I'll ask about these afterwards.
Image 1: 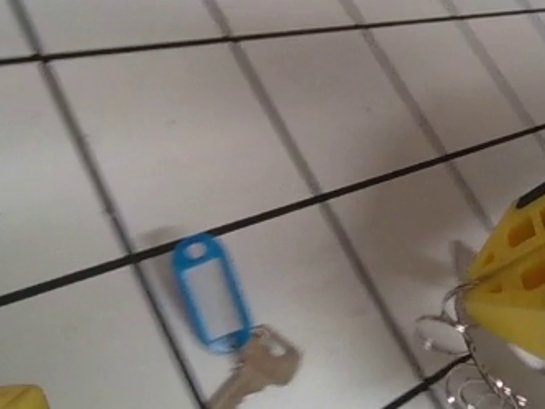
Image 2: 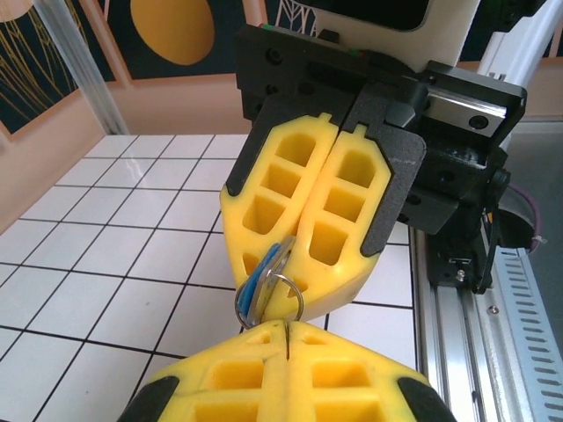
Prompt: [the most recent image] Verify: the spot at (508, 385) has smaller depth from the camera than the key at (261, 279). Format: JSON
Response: {"estimate": false}

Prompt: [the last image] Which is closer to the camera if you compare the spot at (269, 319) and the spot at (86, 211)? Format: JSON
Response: {"estimate": "spot at (269, 319)"}

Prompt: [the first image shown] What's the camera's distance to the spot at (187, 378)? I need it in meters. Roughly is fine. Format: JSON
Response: {"estimate_m": 0.25}

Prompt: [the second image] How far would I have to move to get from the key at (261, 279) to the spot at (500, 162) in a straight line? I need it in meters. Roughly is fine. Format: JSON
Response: {"estimate_m": 0.39}

